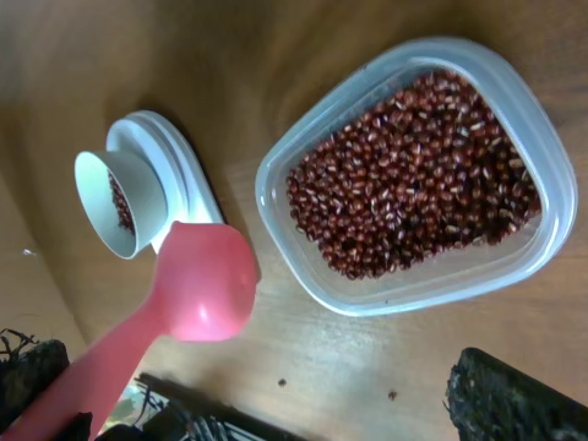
Operator: Would you say the bowl located at (469,271) is wider than 20 centimetres? True or false?
Robot: False.
Operator: What is the depth value of the bowl located at (469,271)? Roughly is fine. Don't use digits.
Robot: Nineteen centimetres.
